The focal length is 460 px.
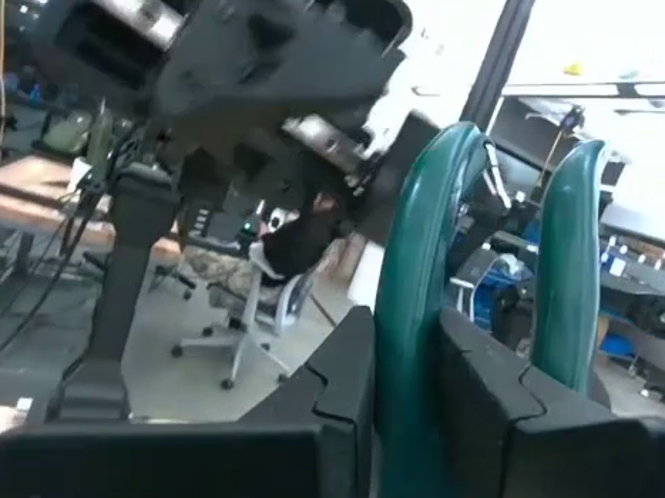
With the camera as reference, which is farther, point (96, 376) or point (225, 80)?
point (96, 376)

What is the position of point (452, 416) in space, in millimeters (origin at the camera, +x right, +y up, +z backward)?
(22, -30, -81)

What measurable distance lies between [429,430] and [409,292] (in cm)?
2.8

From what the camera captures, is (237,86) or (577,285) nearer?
(577,285)

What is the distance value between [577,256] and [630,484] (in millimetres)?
74

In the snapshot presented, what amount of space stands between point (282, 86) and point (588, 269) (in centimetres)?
12.1

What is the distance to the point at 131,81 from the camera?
182mm

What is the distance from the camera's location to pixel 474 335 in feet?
0.278

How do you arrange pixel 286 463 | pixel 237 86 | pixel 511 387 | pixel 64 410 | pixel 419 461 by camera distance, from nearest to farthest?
pixel 286 463 < pixel 511 387 < pixel 419 461 < pixel 237 86 < pixel 64 410

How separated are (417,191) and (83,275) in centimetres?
345.1

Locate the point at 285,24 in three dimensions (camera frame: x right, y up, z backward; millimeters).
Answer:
(-17, 83, -171)

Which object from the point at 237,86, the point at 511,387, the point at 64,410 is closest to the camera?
the point at 511,387

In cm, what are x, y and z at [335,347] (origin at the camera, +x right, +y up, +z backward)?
(0.1, -1.7, -8.1)

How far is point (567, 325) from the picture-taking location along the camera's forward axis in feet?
0.319

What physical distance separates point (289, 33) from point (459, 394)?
5.75 inches

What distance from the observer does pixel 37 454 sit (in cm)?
3.6

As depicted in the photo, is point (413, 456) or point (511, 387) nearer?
point (511, 387)

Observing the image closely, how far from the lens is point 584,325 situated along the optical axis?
0.317ft

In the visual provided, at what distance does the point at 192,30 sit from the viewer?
0.173m

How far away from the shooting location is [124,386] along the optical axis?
1.962 ft

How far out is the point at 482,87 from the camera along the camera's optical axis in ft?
2.025

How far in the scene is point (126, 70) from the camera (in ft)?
0.596
